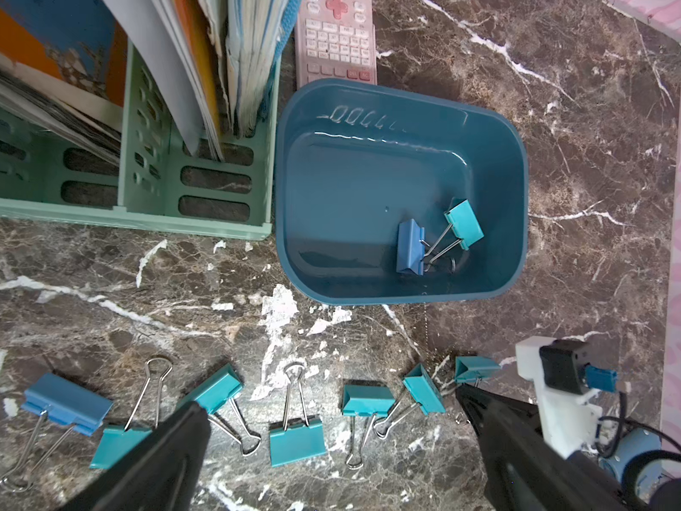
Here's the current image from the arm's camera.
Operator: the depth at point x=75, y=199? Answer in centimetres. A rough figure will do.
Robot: 22 centimetres.
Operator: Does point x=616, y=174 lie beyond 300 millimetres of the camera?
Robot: Yes.
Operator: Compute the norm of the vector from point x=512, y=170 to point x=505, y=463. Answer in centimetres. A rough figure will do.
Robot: 28 centimetres.
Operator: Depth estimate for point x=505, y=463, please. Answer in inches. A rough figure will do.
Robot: 3 inches.
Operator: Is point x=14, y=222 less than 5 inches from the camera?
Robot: No.
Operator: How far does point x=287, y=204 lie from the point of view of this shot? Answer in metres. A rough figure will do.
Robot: 0.27 metres.
